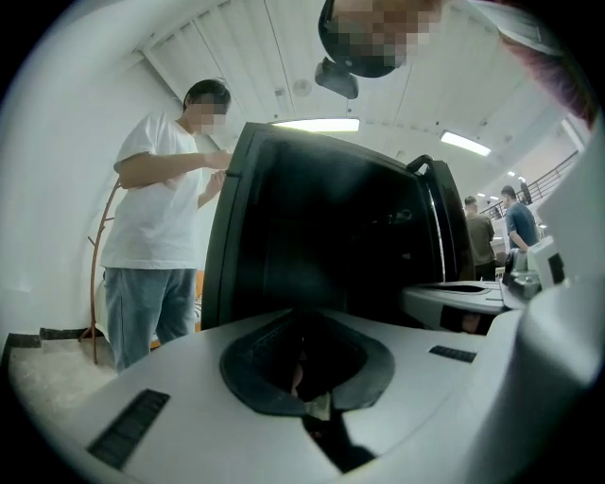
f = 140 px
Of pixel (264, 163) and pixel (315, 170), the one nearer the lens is pixel (264, 163).
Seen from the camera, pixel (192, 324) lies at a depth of 42.3 cm.
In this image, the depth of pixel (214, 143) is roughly 190.4 cm.
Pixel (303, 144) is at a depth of 18.7 cm.
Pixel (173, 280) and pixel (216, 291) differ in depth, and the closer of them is pixel (216, 291).
